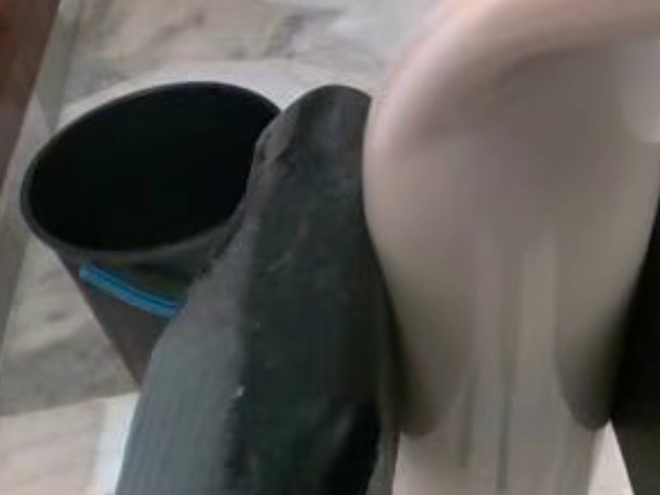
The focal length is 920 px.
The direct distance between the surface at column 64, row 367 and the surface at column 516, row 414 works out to 113cm.
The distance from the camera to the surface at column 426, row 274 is 7cm.
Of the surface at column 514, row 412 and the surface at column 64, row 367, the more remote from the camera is the surface at column 64, row 367.
